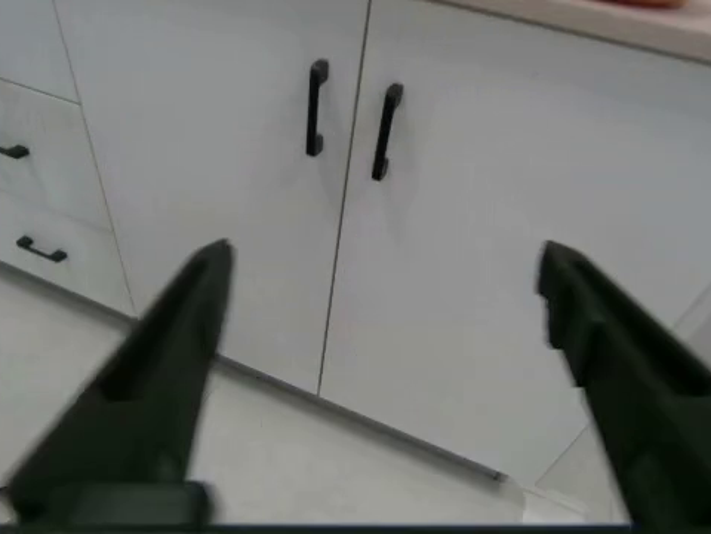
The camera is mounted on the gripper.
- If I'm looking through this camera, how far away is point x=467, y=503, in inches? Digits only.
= 33.3
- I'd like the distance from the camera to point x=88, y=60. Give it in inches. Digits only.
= 23.6
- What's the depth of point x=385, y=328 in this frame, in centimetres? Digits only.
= 68.1
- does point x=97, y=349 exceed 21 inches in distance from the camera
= Yes.
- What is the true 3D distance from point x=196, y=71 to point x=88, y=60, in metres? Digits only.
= 0.162
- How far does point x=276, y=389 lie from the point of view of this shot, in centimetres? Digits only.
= 96.1
